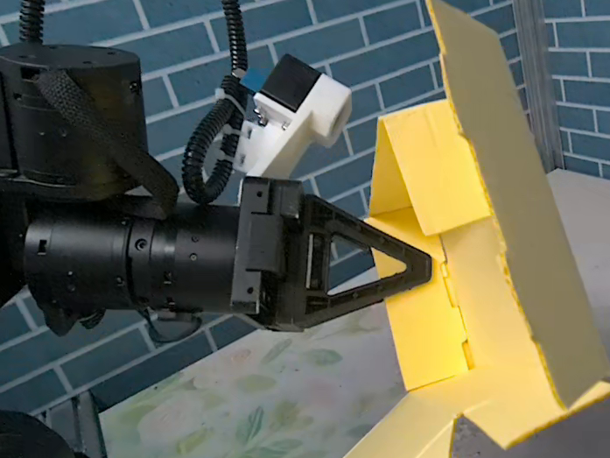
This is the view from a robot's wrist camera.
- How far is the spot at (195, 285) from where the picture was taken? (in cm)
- 33.7 cm
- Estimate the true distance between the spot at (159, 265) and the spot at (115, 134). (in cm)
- 6.5 cm
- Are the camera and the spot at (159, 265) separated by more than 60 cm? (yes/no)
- no
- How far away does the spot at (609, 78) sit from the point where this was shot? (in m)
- 0.783 m
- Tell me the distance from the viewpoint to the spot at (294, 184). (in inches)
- 12.6 in
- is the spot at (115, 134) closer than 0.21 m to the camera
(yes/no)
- no
